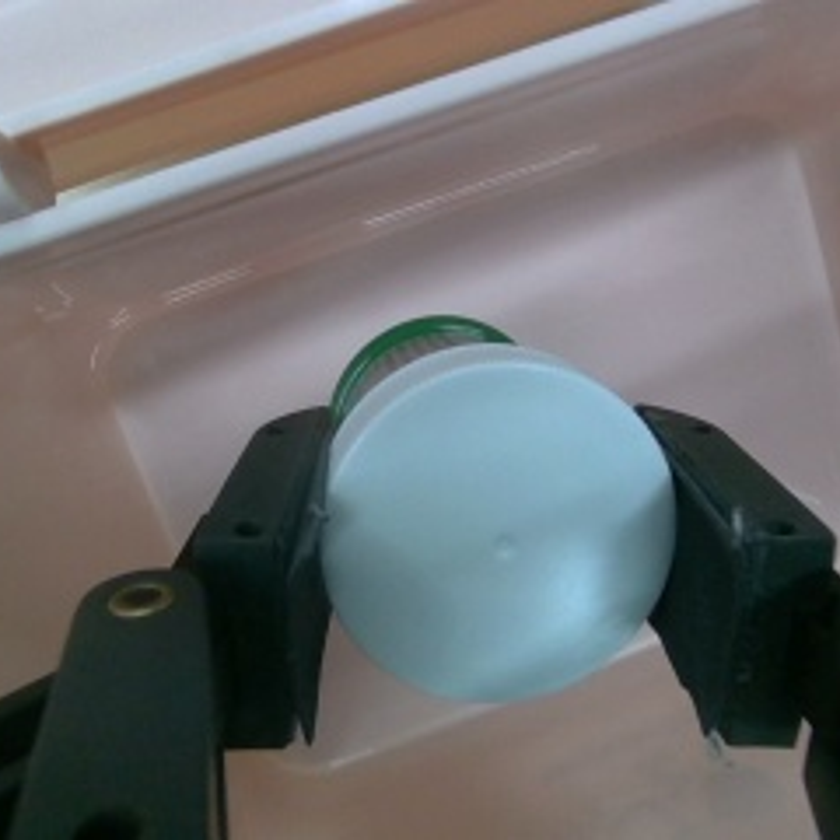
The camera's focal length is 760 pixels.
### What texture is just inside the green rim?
Fine ridges or lines

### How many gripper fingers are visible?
Two

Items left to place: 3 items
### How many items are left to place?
3 items

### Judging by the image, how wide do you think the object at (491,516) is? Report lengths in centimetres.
4.3

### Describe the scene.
A black two-fingered gripper holds an object with a smooth, round, pale blue top and a green rim showing behind it. Below it is a pale, pinkish plastic bin or tray with rounded corners. A strip of tan surface shows beyond the bin's white edge.

